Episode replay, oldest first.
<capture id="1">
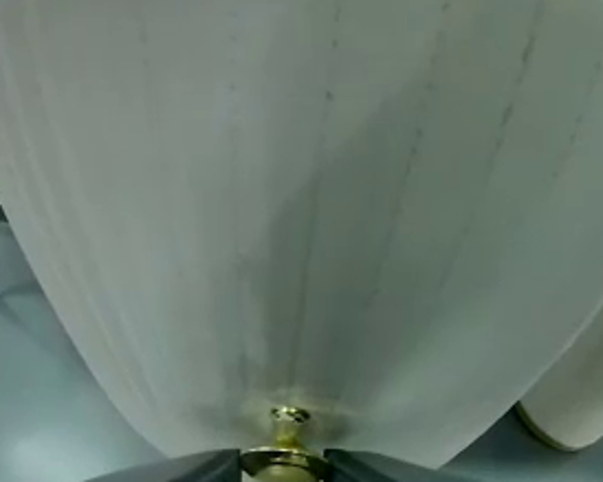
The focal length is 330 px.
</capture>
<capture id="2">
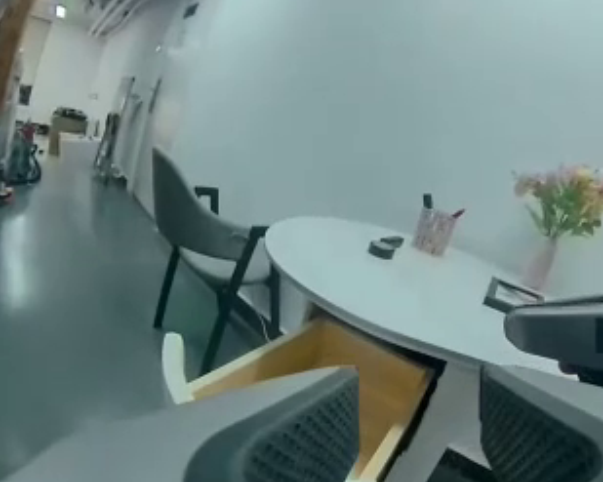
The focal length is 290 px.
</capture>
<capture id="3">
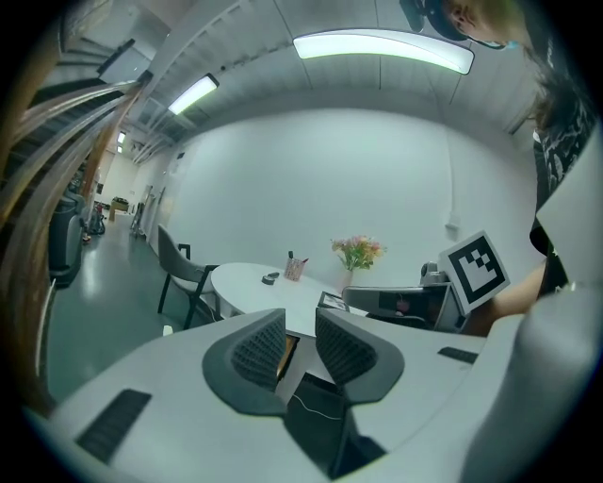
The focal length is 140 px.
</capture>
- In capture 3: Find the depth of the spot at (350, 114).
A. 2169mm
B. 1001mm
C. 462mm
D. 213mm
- B. 1001mm
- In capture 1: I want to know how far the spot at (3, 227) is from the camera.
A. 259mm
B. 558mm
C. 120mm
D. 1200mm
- D. 1200mm
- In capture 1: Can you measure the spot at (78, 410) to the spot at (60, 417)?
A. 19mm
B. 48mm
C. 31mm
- B. 48mm
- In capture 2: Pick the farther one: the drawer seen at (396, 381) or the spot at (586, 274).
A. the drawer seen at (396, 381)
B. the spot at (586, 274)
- B. the spot at (586, 274)
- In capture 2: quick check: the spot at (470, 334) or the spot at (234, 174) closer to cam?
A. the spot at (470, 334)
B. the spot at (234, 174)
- A. the spot at (470, 334)
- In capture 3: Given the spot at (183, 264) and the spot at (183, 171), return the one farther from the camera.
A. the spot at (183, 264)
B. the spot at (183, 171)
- B. the spot at (183, 171)
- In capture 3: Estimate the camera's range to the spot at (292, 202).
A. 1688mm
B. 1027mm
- B. 1027mm
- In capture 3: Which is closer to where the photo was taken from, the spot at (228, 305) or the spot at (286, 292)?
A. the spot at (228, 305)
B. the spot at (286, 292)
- A. the spot at (228, 305)
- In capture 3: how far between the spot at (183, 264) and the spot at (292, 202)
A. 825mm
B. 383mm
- A. 825mm
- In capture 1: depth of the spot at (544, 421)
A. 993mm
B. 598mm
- B. 598mm
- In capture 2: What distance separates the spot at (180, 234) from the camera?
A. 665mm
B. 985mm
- B. 985mm
